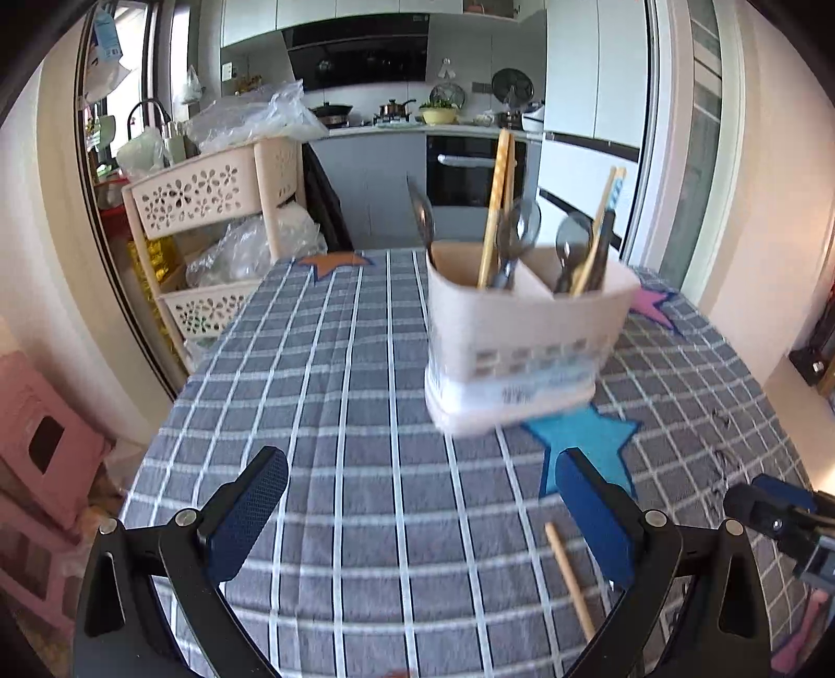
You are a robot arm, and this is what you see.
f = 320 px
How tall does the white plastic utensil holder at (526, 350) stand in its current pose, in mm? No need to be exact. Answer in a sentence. Its top is 129mm up.
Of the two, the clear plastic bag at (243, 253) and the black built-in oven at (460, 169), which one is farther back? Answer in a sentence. The black built-in oven is deeper.
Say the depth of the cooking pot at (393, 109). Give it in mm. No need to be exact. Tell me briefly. 1561mm.
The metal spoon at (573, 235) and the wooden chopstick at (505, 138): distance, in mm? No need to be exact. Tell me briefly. Roughly 99mm.
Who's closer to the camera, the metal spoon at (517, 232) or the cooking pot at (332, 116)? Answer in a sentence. It's the metal spoon.
